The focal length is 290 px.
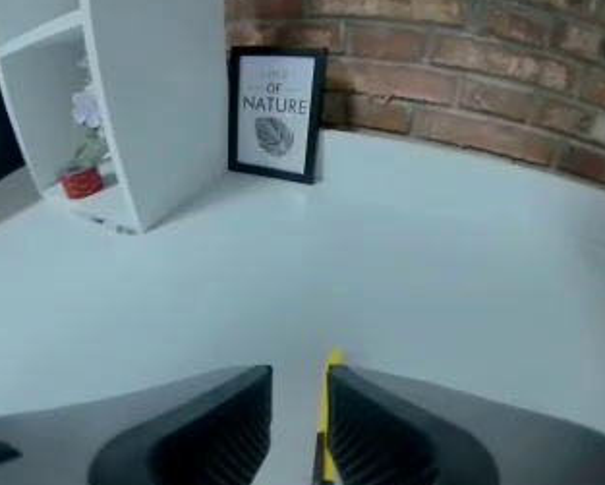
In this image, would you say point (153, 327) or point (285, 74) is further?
point (285, 74)

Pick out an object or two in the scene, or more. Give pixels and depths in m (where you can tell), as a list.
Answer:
- slim yellow pen [323, 422]
- white counter [457, 275]: 0.298 m

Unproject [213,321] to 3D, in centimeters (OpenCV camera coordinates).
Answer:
(-7.8, 7.0, 24.7)

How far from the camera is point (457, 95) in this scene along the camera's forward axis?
1.254 ft

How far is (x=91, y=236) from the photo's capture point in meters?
0.33

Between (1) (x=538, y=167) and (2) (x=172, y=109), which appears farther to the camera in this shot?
(1) (x=538, y=167)

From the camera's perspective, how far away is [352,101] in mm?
446

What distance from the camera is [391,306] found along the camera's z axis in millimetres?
265

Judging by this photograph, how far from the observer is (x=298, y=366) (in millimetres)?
218

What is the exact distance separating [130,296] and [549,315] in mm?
428

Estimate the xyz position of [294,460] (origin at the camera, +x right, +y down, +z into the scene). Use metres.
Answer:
(-0.005, 0.140, 0.164)

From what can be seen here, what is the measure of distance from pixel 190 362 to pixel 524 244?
16.41 inches

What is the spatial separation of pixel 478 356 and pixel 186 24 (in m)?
0.48

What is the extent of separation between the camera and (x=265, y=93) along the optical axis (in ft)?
1.34

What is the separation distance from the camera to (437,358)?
0.22 meters

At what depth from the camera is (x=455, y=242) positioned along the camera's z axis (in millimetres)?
343

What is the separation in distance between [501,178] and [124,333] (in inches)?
19.06

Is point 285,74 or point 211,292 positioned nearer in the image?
point 211,292
